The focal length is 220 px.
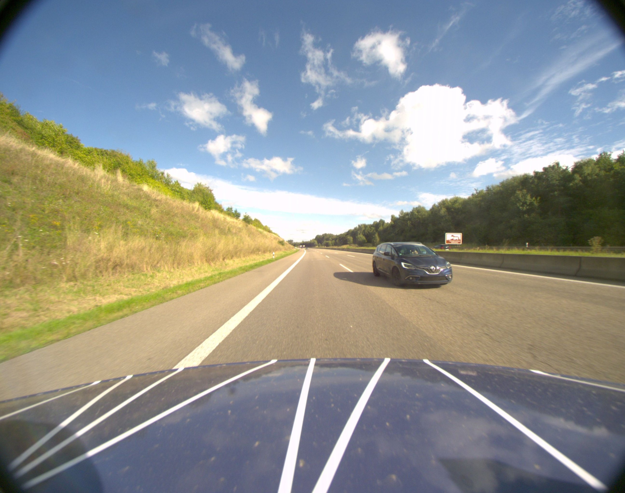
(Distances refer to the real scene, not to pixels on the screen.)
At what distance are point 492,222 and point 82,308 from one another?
248 feet

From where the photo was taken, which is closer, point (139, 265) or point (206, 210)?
point (139, 265)

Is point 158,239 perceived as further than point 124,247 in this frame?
Yes

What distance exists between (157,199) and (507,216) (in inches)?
2622

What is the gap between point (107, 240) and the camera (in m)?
10.1

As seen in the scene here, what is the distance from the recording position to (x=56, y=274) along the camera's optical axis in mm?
7295

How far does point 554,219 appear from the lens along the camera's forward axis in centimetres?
4011

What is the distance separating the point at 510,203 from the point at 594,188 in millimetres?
12166

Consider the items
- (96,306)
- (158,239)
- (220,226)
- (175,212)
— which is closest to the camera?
(96,306)

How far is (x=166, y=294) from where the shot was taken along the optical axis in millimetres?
8244

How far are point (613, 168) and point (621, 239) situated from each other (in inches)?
947

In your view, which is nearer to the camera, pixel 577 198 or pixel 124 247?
pixel 124 247

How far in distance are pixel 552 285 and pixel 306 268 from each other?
12.9 m

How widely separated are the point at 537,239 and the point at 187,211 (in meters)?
58.6

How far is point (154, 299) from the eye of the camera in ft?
23.8

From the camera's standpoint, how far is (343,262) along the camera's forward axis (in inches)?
863

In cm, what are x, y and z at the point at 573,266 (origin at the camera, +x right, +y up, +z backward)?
(1070, -73, -905)

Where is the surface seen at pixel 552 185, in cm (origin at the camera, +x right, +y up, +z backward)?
(4909, 1301, -4513)

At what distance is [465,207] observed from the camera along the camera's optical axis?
76.0m

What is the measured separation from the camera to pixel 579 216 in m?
37.5

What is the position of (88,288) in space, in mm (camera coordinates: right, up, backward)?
(-7941, -1414, -7736)

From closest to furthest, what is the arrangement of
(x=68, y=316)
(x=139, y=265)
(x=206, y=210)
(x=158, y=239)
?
(x=68, y=316), (x=139, y=265), (x=158, y=239), (x=206, y=210)

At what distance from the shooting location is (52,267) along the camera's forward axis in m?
6.68
